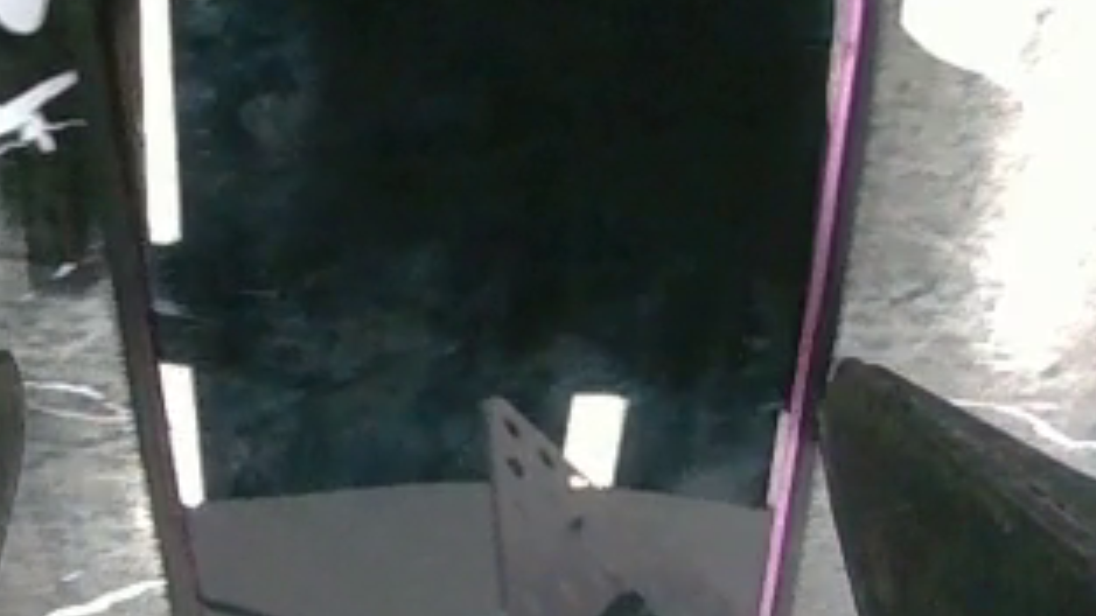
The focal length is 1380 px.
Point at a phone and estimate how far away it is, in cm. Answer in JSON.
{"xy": [474, 113], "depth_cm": 13.5}
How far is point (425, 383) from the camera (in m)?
0.151
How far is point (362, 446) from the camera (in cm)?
15.6
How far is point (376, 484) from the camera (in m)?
0.158
